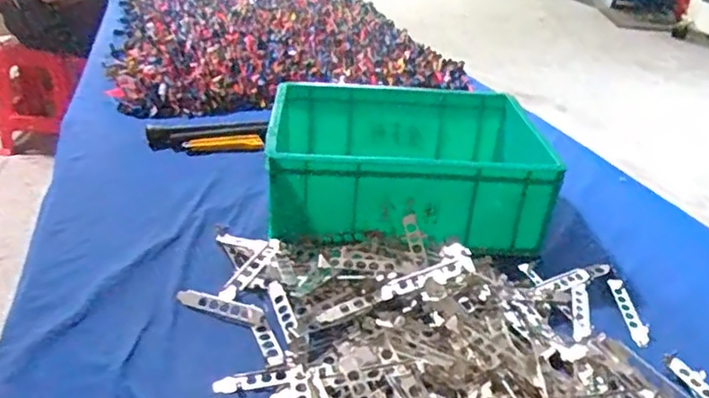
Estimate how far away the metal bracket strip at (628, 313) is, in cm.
77.2
